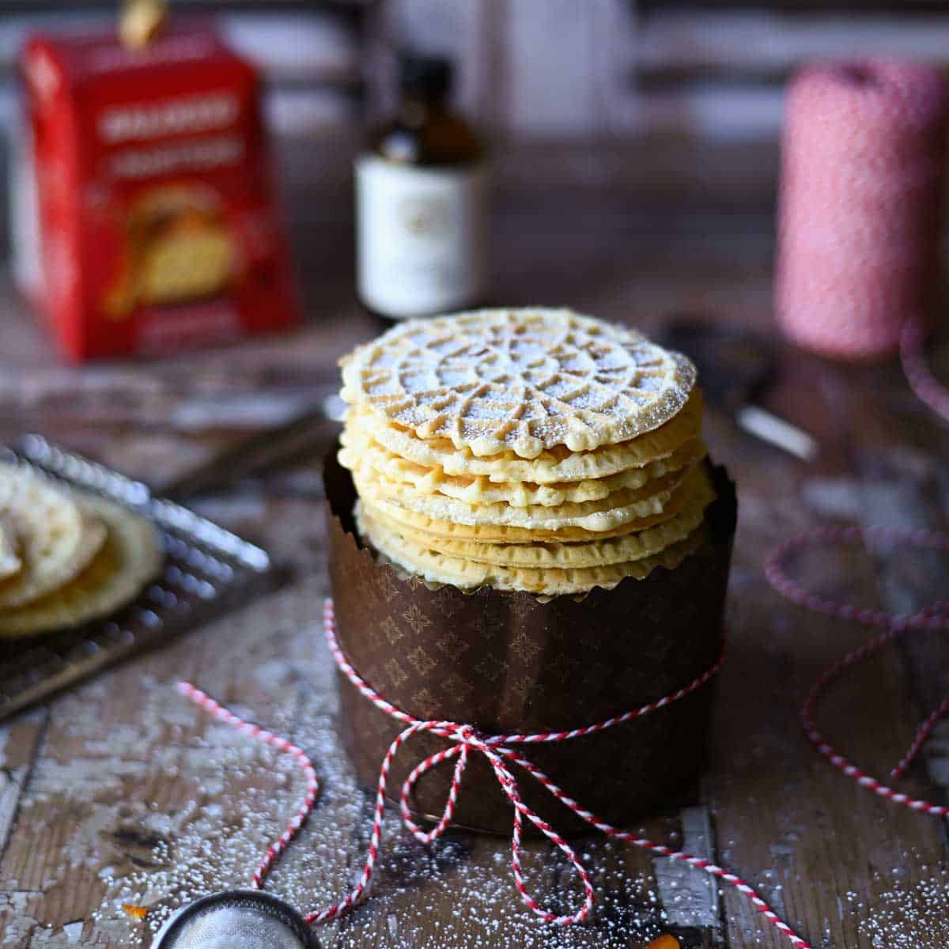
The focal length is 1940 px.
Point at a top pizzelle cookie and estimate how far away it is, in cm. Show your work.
Position in the image: (518, 379)
Opposite edges: (345, 374), (692, 385)
Apparent size = √((692 − 345)² + (385 − 374)²) = 347 px
Actual size ≈ 12.3 cm
Depth = focal length × actual size ÷ apparent size = 1940 × 12.3 ÷ 347 = 68.8 cm
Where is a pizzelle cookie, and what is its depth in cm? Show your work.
Position in the image: (523, 451)
Opposite edges: (345, 429), (706, 474)
Apparent size = √((706 − 345)² + (474 − 429)²) = 364 px
Actual size ≈ 12.5 cm
Depth = focal length × actual size ÷ apparent size = 1940 × 12.5 ÷ 364 = 66.6 cm
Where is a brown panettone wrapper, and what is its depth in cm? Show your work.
Position in the image: (534, 674)
Opposite edges: (343, 651), (711, 691)
Apparent size = √((711 − 343)² + (691 − 651)²) = 370 px
Actual size ≈ 12.8 cm
Depth = focal length × actual size ÷ apparent size = 1940 × 12.8 ÷ 370 = 67.1 cm
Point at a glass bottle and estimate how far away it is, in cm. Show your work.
Position in the image: (422, 203)
Opposite edges: (417, 315), (426, 57)
Apparent size = √((426 − 417)² + (315 − 57)²) = 258 px
Actual size ≈ 12.9 cm
Depth = focal length × actual size ÷ apparent size = 1940 × 12.9 ÷ 258 = 97.0 cm
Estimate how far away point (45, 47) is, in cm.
96.4
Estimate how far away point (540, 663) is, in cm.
66.0
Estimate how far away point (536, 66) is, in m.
1.09
